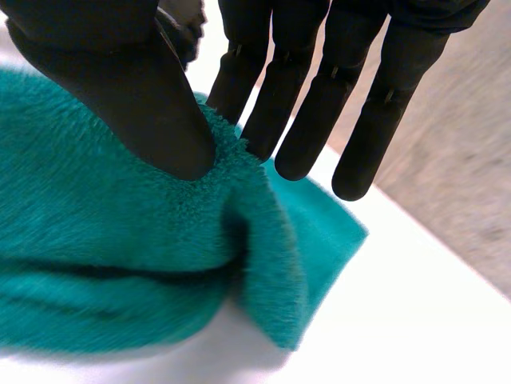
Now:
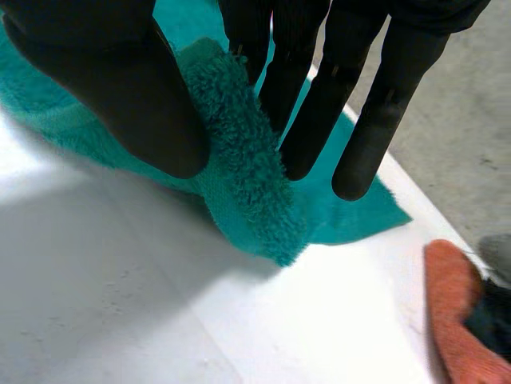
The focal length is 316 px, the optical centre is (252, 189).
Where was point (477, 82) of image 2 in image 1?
out of view
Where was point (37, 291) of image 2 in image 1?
out of view
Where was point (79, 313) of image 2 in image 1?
out of view
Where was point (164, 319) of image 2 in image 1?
out of view
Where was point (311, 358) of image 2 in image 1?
out of view
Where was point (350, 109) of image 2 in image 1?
[453, 255]
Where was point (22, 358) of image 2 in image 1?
out of view
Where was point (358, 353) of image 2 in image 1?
out of view
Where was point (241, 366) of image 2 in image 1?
out of view
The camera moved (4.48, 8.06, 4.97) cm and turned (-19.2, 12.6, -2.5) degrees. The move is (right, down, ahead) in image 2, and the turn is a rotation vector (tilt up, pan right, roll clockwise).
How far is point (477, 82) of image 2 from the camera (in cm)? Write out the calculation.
In image 1: out of view, so can't triangulate
Depth by eye ≈ 49.9 cm
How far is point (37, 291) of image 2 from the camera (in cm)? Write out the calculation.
In image 1: out of view, so can't triangulate
Depth by eye ≈ 10.7 cm
